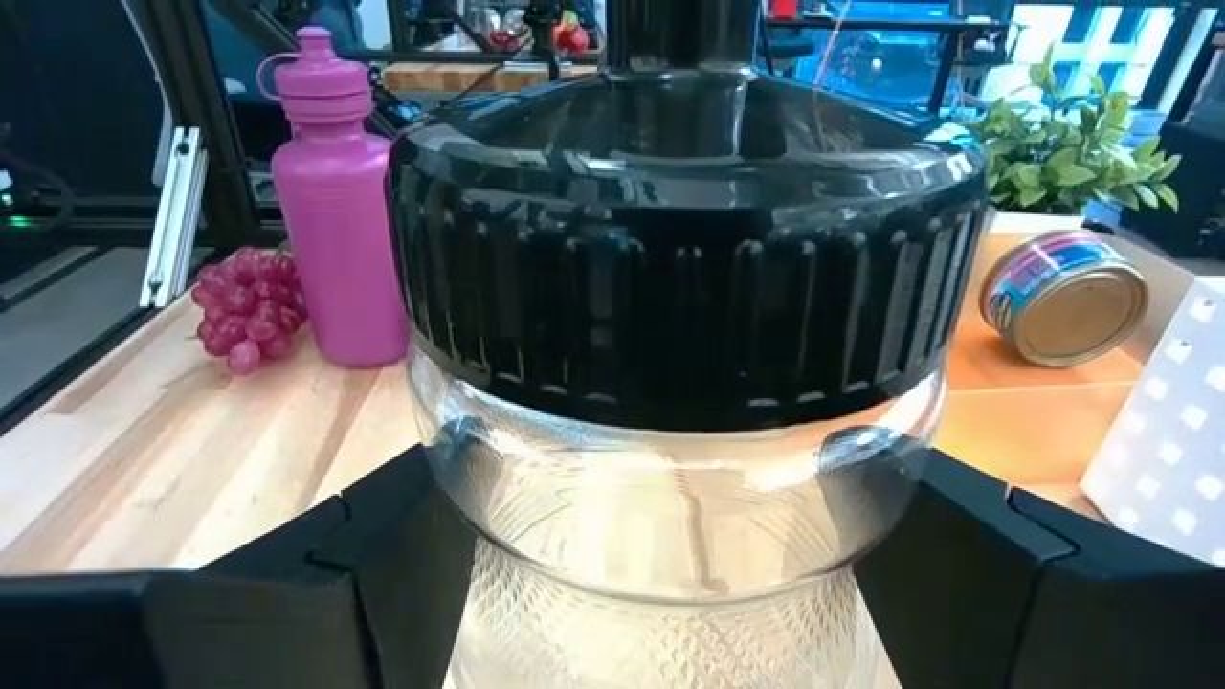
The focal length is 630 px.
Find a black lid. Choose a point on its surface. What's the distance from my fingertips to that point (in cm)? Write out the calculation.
Where the fingertips would meet: pixel (670, 444), depth ≈ 10.9 cm
Black lid: pixel (686, 228), depth ≈ 5.1 cm
Forward = object depth - fingertip depth = 5.1 - 10.9 = -5.8 cm
Right of the fingertips ≈ -0.4 cm
Down from the fingertips ≈ -2.8 cm
Distance = √(forward² + right² + down²) = √((-5.8)² + (-0.4)² + (-2.8)²) = 6.5 cm
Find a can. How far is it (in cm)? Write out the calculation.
Location: (1065, 289)
Edges: (1014, 247), (1113, 346)
Size in pixels = √((1113 - 1014)² + (346 - 247)²) = 140 px
True size ≈ 8.8 cm
Distance = focal length × true size / size in pixels = 630 × 8.8 / 140 = 39.6 cm
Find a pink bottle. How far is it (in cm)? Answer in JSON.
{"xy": [330, 165], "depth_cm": 33.9}
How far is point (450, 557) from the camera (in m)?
0.084
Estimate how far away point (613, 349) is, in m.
0.057
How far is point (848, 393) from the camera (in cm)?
6.0
